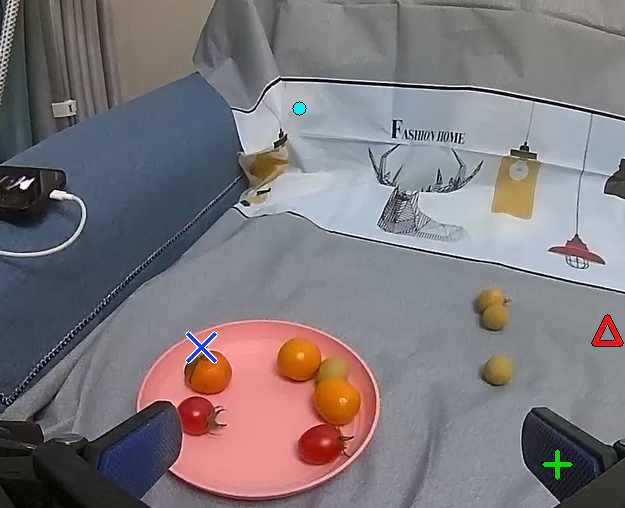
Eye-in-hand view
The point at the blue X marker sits 0.48 meters from the camera.
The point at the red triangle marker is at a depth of 0.51 meters.
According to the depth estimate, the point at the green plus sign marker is 0.10 meters from the camera.
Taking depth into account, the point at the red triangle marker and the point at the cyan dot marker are 0.54 meters apart.
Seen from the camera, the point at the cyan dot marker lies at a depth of 0.80 meters.
